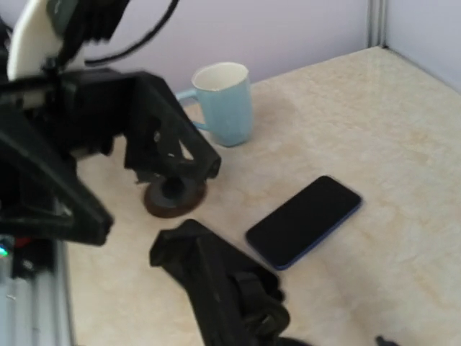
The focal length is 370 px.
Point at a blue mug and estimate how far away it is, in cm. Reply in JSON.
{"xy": [223, 115], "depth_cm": 52.6}
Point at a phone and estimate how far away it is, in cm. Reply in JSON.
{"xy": [292, 231], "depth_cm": 42.9}
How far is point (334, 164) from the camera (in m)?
0.512
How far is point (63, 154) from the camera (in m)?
0.213
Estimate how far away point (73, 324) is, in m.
0.392
